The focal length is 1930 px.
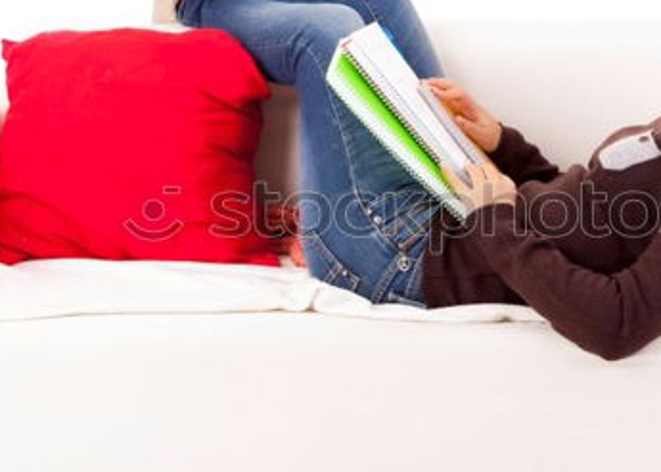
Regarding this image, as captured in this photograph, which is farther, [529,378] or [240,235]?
[240,235]

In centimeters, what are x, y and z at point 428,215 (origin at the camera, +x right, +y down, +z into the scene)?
(17, -3, 331)

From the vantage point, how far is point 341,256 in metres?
3.33

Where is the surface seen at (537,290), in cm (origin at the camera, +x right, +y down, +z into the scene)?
(32, 9, 300)

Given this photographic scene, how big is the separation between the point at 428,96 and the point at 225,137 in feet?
1.56

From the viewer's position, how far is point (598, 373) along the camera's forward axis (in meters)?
3.03

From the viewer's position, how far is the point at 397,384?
3.06 meters

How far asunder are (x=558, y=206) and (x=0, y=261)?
103 cm

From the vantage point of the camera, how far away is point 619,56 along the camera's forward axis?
377cm

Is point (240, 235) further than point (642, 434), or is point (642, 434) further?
point (240, 235)

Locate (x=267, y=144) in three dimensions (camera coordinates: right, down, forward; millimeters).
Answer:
(-125, -180, 3820)

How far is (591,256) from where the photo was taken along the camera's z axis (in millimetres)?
3147

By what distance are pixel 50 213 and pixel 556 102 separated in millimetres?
1009

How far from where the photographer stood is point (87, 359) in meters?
3.08

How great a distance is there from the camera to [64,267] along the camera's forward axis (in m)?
3.46

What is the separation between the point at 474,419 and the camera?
306cm

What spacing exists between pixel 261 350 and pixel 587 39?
1.10 metres

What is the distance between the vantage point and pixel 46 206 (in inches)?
140

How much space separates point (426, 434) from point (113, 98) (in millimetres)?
948

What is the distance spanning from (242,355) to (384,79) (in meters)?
0.54
